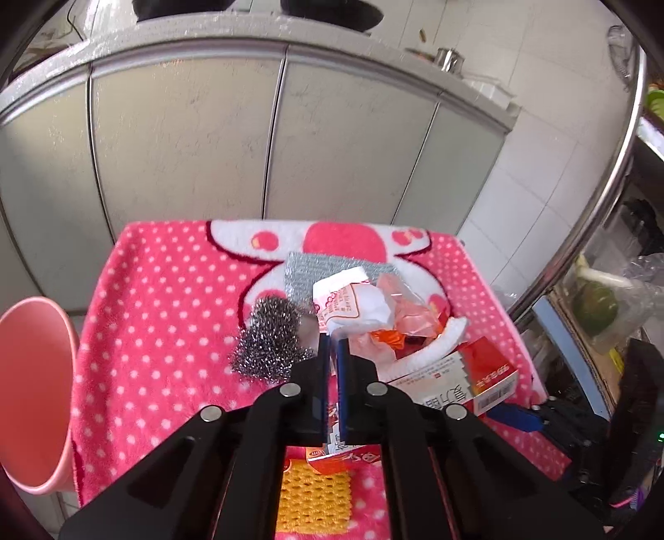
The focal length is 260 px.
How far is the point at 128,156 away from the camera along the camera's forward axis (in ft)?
1.106

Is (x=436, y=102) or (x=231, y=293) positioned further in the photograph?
(x=436, y=102)

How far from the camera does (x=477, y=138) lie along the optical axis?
24.15 inches

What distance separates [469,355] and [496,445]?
0.090 metres

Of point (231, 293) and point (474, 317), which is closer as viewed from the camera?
point (231, 293)

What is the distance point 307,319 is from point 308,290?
0.029m

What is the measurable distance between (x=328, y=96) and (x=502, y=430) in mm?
590

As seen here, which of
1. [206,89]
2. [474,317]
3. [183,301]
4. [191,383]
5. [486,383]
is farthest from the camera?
[206,89]

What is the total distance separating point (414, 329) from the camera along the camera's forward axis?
0.139 m

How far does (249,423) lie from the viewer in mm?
60

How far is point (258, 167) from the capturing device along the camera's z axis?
48.7cm

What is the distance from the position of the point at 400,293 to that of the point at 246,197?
478 millimetres

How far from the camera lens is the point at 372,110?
474mm

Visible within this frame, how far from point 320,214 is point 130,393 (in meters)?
0.575

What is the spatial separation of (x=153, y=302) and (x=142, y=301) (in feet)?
0.039

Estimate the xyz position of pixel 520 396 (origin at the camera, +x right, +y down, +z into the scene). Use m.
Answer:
(0.207, 0.135, 0.202)

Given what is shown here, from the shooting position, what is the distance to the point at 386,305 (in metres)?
0.135

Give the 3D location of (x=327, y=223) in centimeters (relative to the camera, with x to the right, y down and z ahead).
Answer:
(-0.7, -6.3, 31.6)

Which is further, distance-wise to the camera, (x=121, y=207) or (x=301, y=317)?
(x=121, y=207)

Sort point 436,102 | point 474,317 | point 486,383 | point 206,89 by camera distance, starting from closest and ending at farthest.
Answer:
point 486,383
point 474,317
point 206,89
point 436,102

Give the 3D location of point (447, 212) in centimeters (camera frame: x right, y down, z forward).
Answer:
(40.3, -21.7, 82.0)

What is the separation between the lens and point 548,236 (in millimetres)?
588

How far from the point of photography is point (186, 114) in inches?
13.45
